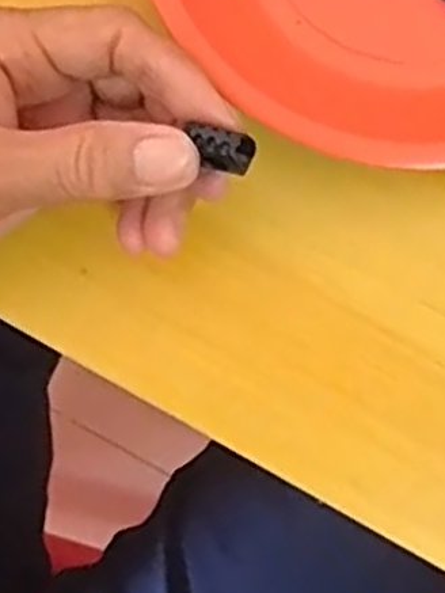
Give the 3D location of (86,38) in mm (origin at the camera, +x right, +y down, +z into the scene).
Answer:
(-39, -73, 246)

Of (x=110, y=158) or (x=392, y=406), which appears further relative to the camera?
(x=392, y=406)

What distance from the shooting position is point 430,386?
30.1cm

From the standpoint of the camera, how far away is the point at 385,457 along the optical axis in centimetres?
30.1

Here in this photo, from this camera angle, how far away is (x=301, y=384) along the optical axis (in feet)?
0.996

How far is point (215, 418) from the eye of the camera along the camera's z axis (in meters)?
0.303

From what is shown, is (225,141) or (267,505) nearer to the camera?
(225,141)

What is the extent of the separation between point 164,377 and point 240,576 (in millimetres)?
153

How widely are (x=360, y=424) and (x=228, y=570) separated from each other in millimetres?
148

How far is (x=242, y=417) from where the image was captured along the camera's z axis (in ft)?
0.996

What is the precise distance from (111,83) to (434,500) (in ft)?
0.563

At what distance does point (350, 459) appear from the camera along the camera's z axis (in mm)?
302

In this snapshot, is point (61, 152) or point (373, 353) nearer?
point (61, 152)

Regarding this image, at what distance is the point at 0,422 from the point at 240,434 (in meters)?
0.214

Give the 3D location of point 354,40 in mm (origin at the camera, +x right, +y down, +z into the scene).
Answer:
(48, -93, 309)

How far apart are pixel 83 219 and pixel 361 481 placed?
0.425 feet

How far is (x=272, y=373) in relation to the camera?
0.997 ft

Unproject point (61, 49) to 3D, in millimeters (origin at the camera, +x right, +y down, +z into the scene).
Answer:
(-46, -71, 249)

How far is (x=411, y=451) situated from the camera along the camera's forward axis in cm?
30.0

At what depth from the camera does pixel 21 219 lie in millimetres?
308

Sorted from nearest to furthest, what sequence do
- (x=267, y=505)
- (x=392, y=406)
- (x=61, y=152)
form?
(x=61, y=152)
(x=392, y=406)
(x=267, y=505)

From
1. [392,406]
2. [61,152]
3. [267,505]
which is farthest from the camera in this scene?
[267,505]

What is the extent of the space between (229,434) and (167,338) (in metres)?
0.038
